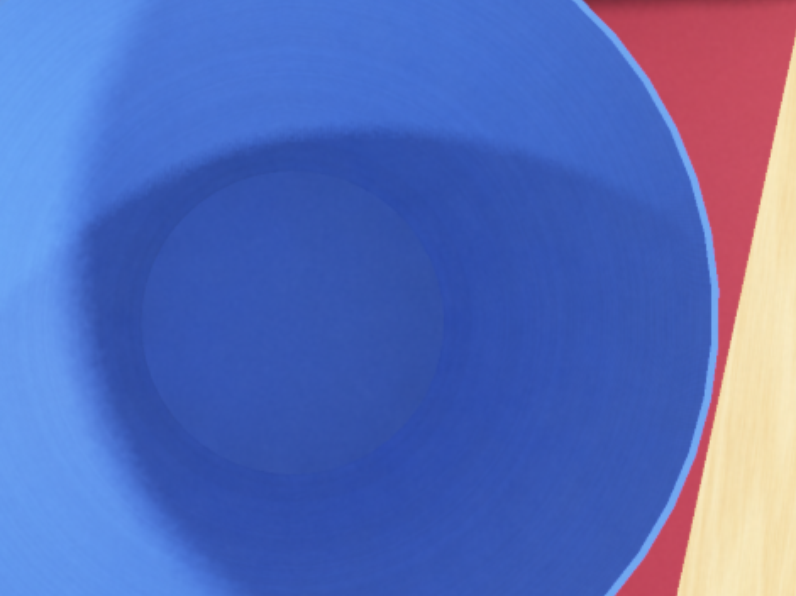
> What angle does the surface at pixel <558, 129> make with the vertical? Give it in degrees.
24°.
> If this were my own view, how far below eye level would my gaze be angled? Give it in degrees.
84°.
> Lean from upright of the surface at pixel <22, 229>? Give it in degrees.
29°.
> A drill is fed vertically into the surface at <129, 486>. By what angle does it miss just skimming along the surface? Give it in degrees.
35°.
